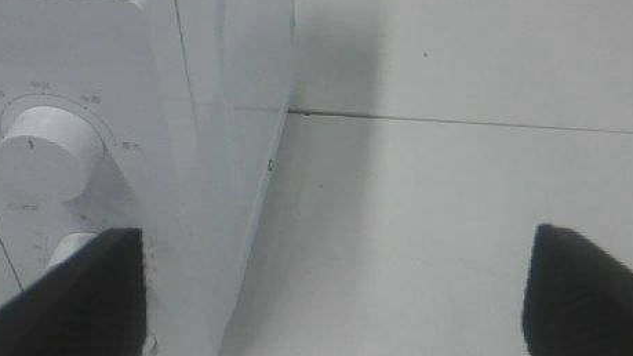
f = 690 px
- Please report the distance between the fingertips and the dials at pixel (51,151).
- About 0.181 metres.
